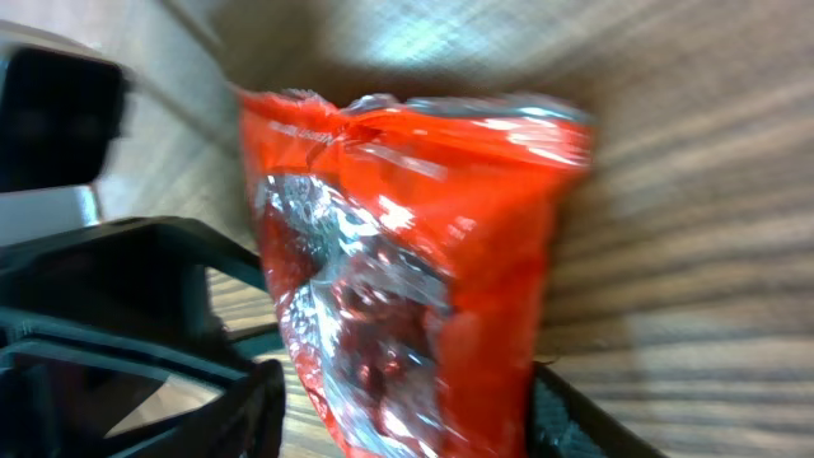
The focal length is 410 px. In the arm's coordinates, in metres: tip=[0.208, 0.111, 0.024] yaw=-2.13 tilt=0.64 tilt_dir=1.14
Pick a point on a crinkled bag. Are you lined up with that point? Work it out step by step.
Crinkled bag: pixel (405, 191)
Spot straight below the gripper: (402, 380)
Error right in the image ≈ -0.010 m
Error up in the image ≈ 0.040 m
Image right, in the arm's axes = (cos(yaw), sin(yaw)) = (cos(-2.13), sin(-2.13)) = (-0.531, -0.848)
Image up, in the arm's axes = (-sin(yaw), cos(yaw)) = (0.848, -0.531)
Move = error right × image right + error up × image up = -0.010 × (-0.531, -0.848) + 0.040 × (0.848, -0.531) = (0.039, -0.013) m
Target = tip + move = (0.208, 0.111) + (0.039, -0.013) = (0.247, 0.098) m
Distance to move = √(0.039² + (-0.013)²) = 0.041 m
Lined up (within 0.02 m)? 0.041 ≥ 0.02, so no
